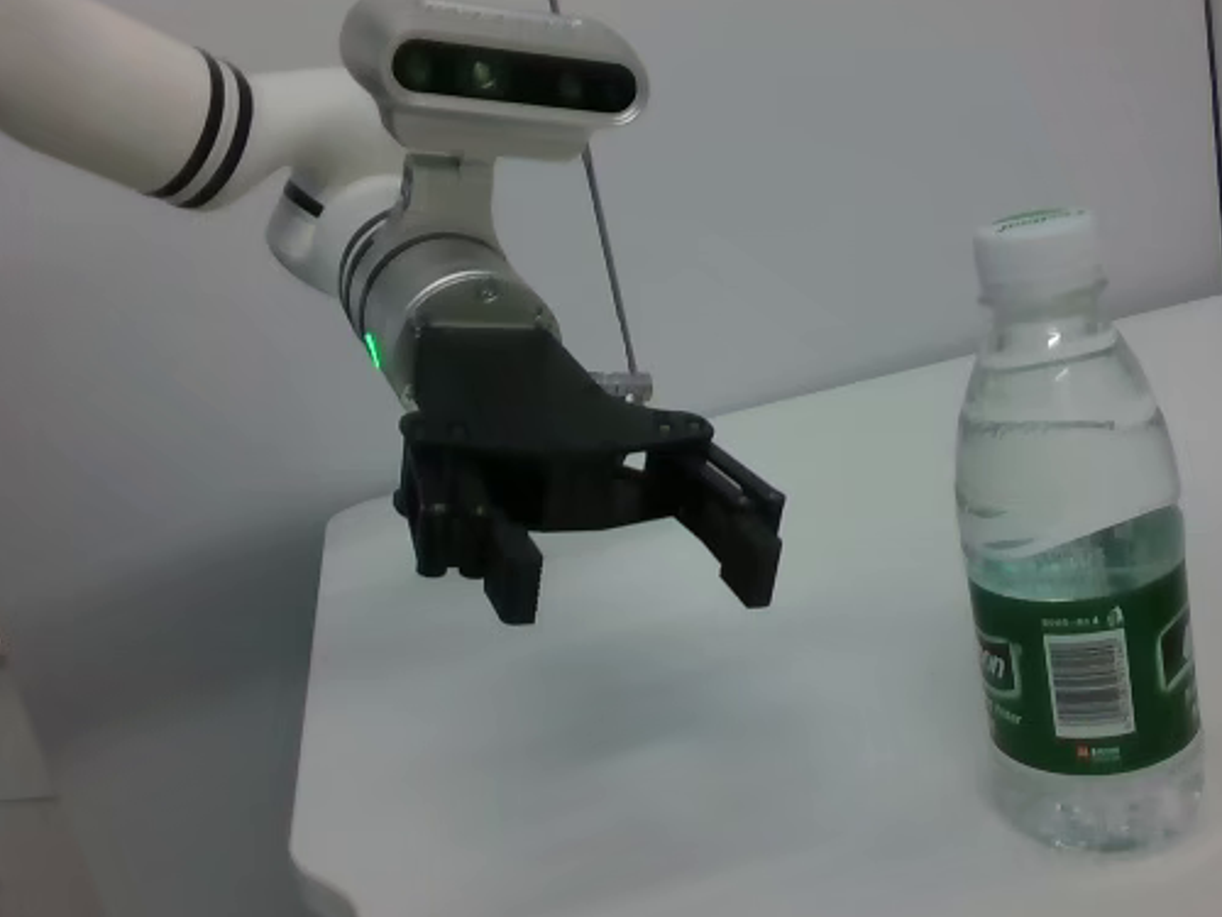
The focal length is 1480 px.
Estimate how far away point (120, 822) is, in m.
0.925
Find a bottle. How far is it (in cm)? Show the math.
Location: (1083, 627)
Edge pixels: (1041, 213), (1100, 846)
Size in the image = √((1100 - 1041)² + (846 - 213)²) = 636 px
Real size ≈ 17.6 cm
Distance = focal length × real size / size in the image = 1480 × 17.6 / 636 = 41.0 cm
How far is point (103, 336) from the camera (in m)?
0.824
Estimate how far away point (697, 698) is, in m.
0.567
